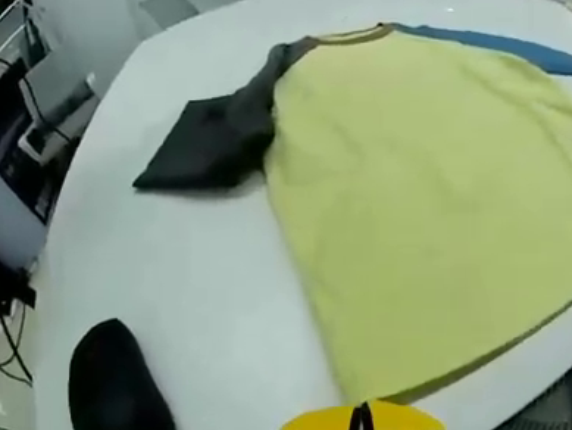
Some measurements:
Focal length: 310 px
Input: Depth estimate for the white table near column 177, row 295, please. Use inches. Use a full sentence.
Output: Seen from the camera, the white table near column 177, row 295 lies at a depth of 7.4in.
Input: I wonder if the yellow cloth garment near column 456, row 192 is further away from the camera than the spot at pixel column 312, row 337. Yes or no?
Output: yes
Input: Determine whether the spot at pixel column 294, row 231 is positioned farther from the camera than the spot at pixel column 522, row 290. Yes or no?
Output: yes
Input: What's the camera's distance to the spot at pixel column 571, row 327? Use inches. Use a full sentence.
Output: From the viewpoint of this photo, the spot at pixel column 571, row 327 is 4.2in away.
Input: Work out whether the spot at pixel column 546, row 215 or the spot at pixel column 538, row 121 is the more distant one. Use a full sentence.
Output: Comparing the spot at pixel column 538, row 121 and the spot at pixel column 546, row 215, the more distant object is the spot at pixel column 538, row 121.
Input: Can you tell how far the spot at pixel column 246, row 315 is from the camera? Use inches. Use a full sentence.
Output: The range from the camera to the spot at pixel column 246, row 315 is 6.5in.
